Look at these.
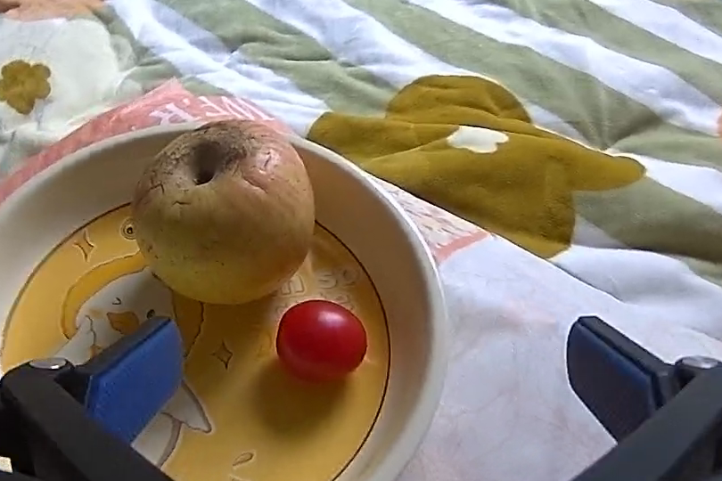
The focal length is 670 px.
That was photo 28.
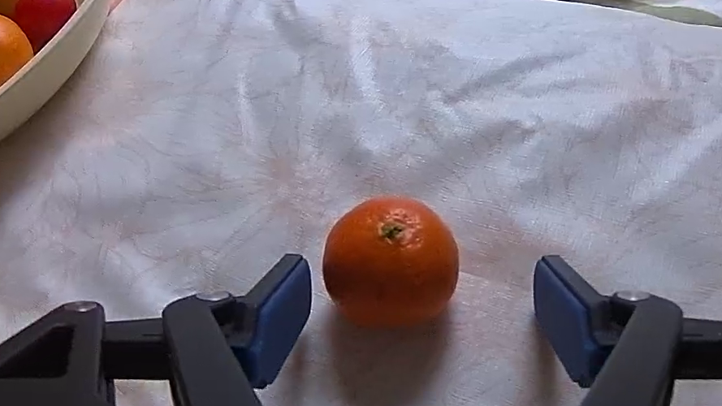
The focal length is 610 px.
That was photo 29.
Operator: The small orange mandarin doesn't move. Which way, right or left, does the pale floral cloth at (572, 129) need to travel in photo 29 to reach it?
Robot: left
